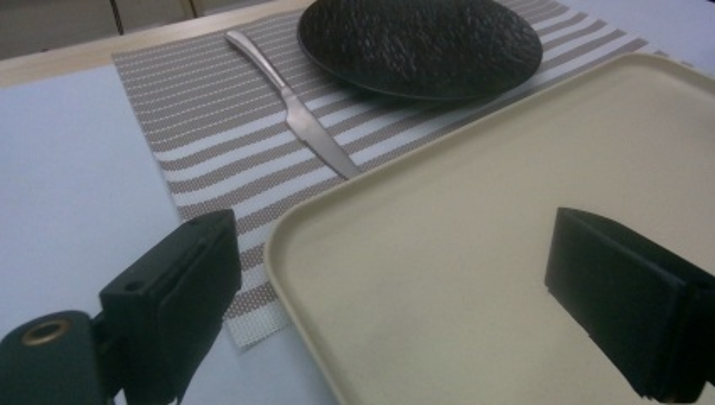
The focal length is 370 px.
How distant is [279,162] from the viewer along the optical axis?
0.795 ft

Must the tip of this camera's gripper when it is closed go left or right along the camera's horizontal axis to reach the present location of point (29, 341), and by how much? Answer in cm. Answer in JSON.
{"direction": "left", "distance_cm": 6.0}

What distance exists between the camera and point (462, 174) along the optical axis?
23.4cm

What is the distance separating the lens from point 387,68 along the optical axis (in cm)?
29.8

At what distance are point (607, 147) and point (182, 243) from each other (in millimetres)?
284

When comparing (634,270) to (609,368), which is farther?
(609,368)

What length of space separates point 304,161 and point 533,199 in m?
0.147

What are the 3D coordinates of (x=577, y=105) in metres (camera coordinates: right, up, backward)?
(0.173, 0.076, -0.286)

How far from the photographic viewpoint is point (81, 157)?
23.8 cm

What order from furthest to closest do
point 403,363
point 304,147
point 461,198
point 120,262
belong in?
point 304,147, point 461,198, point 120,262, point 403,363

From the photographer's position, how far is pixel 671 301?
6.3 centimetres

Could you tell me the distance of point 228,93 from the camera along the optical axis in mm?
290

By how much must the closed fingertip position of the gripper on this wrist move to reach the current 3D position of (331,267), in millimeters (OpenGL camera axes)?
(-23, -26, -77)

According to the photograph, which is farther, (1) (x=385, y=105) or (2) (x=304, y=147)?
(1) (x=385, y=105)

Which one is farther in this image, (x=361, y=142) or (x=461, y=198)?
(x=361, y=142)

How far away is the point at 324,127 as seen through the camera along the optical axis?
0.266 m

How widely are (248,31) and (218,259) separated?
0.335m

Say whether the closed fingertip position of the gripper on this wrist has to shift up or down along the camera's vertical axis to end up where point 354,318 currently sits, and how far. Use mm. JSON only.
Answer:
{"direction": "down", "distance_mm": 48}

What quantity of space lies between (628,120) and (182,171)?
0.324 meters

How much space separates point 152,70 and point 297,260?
0.233m

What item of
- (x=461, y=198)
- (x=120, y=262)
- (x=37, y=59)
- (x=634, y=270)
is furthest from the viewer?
(x=37, y=59)

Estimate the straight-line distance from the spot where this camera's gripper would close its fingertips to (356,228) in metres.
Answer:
0.093

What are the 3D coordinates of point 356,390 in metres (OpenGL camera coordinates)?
(-0.001, -0.081, -0.157)

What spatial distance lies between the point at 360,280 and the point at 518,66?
0.222 m

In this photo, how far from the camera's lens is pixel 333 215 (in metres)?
0.210

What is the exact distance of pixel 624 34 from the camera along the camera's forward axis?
0.369 m

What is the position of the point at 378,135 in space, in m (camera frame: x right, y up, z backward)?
(0.015, 0.048, -0.262)
